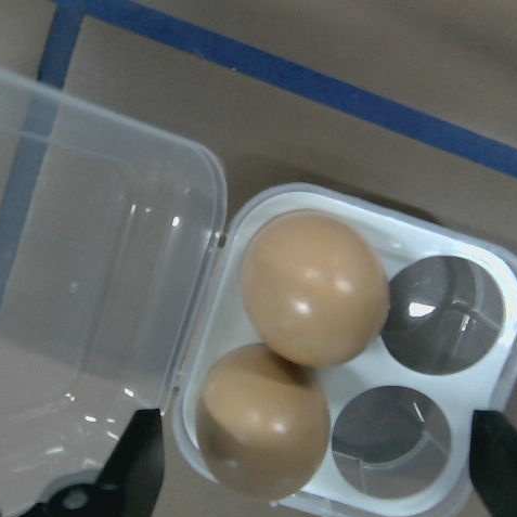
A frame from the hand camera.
depth from camera for the brown egg at 263,416
(in mm)
132 millimeters.
50 millimeters wide hole, the brown egg at 263,416 pass or not
Yes.
